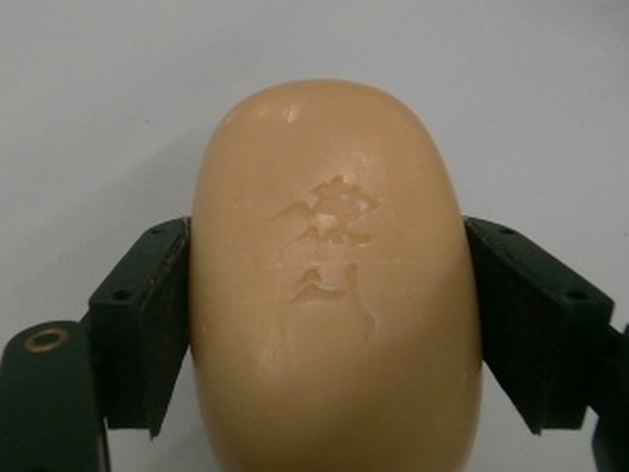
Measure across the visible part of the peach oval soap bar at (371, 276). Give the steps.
Physical span ≈ 5.3 cm
Edge pixels: (191, 276), (472, 276)
Span in pixels = 472 − 191 = 281 px
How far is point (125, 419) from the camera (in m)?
0.070
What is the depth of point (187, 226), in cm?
9.5
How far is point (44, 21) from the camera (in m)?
0.181
